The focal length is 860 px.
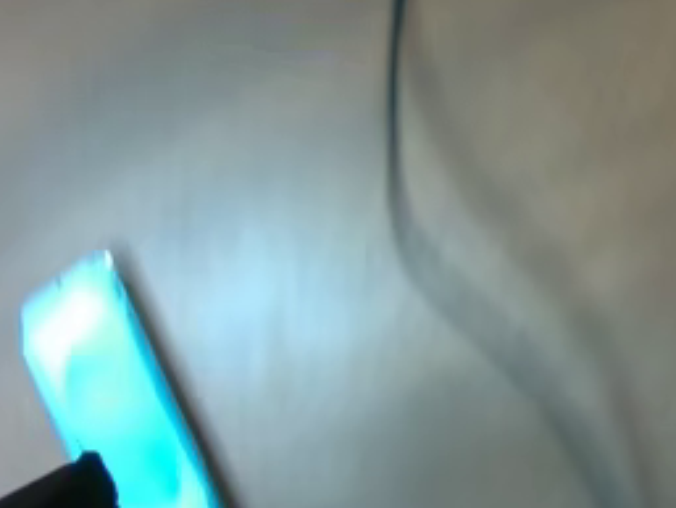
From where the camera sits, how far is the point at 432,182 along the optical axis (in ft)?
1.14

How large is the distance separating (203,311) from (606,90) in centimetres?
21.0

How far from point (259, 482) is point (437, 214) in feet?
0.49

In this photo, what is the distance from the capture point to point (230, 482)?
1.362 ft

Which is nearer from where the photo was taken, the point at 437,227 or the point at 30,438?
the point at 437,227

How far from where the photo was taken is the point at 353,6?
14.18 inches

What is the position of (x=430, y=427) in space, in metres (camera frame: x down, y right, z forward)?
(0.072, 0.039, 0.359)

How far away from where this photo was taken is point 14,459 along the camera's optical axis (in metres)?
0.49

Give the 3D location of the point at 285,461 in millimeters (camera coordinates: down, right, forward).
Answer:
(91, -21, 398)

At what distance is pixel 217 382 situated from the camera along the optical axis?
414 millimetres

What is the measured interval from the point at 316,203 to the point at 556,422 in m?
0.14

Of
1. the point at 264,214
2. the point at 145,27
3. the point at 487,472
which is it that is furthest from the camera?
the point at 145,27

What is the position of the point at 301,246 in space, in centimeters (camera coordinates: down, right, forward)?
(-0.4, -1.4, 38.4)

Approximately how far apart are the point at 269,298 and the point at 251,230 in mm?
31

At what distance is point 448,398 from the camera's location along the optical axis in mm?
353

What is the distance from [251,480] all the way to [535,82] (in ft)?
0.72

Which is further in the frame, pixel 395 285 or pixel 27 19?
pixel 27 19

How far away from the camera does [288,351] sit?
39.2 centimetres

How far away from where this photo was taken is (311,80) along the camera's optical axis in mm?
374

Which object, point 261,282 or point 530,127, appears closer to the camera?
point 530,127

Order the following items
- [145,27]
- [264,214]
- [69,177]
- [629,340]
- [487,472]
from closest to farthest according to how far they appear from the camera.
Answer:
[629,340]
[487,472]
[264,214]
[145,27]
[69,177]

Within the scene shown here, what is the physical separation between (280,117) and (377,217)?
0.06 metres

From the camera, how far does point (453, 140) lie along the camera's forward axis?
1.120 feet
